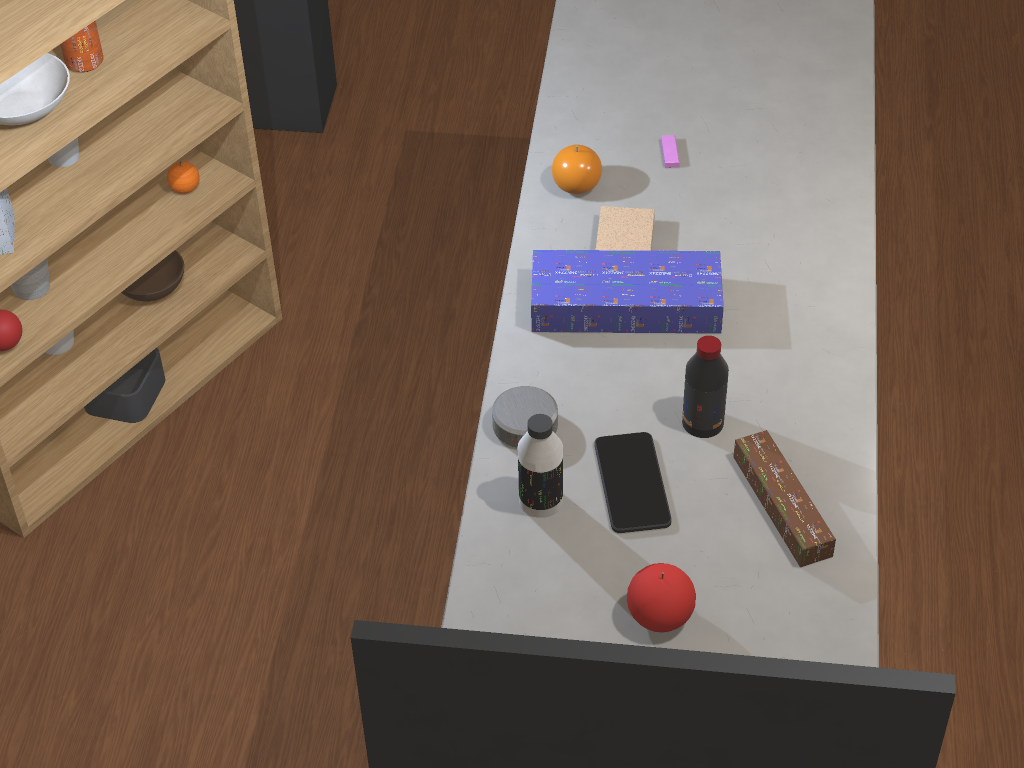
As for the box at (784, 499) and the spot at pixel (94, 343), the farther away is the spot at pixel (94, 343).
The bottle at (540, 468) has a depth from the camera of 8 feet.
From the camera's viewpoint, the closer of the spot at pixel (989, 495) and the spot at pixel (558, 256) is the spot at pixel (558, 256).
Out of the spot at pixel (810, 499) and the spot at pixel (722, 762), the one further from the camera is the spot at pixel (810, 499).
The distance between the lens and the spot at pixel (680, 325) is 8 feet.
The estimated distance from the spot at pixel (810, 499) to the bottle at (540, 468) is 1 foot.
